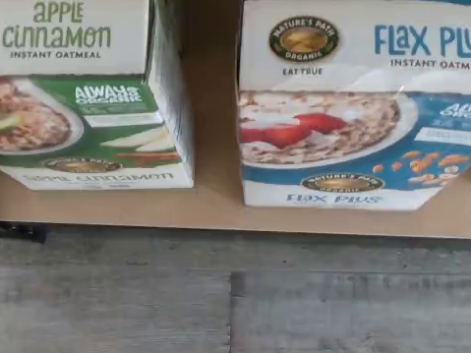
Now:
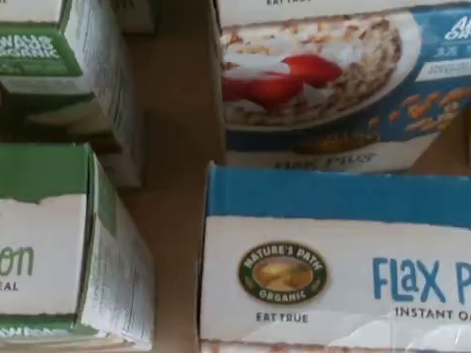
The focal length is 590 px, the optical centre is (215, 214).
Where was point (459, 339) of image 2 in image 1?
[440, 83]
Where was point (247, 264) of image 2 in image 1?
[276, 33]
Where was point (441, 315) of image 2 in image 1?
[427, 65]
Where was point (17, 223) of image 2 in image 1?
[97, 9]
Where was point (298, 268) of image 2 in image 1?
[316, 35]
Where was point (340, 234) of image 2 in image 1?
[350, 9]
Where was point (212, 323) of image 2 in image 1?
[249, 78]
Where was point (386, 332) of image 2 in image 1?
[383, 79]
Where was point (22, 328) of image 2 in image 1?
[104, 87]
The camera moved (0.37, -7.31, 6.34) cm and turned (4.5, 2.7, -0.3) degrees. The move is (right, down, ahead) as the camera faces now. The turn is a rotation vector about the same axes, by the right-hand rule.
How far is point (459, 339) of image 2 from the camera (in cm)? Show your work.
Match in image 1: (440, 83)
Lens distortion: small
Without the rotation = (440, 83) rotated by (-4.5, -2.7, 0.3) degrees = (406, 134)
Parallax in y = 134 - 339 = -205 px
Pixels from centre = 134 - 214 = -80 px
Depth = (focal length * move down - pixels from centre * move ahead) / parallax = (590 * (-7.31) - (-80) * 6.34) / (-205) = (-4312.9 - (-507.2)) / (-205) = -3805.7 / (-205) = 18.6 cm
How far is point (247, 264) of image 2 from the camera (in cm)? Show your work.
Match in image 1: (276, 33)
Lens distortion: small
Without the rotation = (276, 33) rotated by (-4.5, -2.7, 0.3) degrees = (248, 83)
Parallax in y = 83 - 264 = -181 px
Pixels from centre = 83 - 214 = -131 px
Depth = (focal length * move down - pixels from centre * move ahead) / parallax = (590 * (-7.31) - (-131) * 6.34) / (-181) = (-4312.9 - (-830.54)) / (-181) = -3482.36 / (-181) = 19.2 cm
